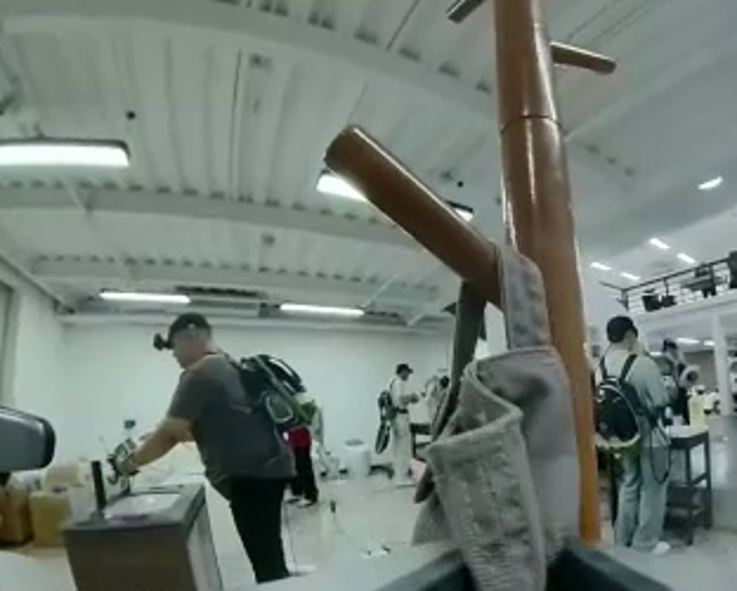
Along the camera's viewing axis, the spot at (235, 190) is 345 cm out.
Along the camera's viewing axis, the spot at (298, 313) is 545 cm out.
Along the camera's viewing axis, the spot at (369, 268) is 504 cm out.
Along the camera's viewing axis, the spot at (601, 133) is 220 cm out.
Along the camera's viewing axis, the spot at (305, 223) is 373 cm out.
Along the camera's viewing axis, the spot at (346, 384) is 523 cm out.
